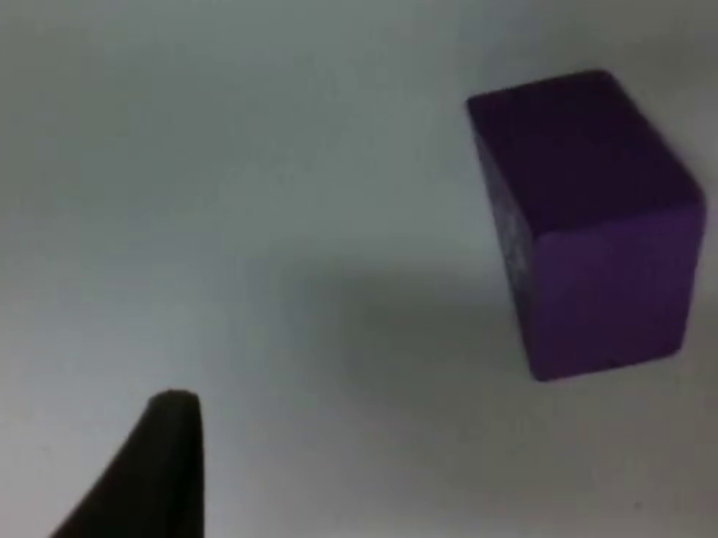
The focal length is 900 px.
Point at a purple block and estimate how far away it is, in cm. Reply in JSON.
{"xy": [588, 221], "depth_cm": 15.0}
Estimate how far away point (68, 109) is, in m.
0.185
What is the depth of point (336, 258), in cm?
18.4
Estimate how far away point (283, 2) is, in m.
0.183
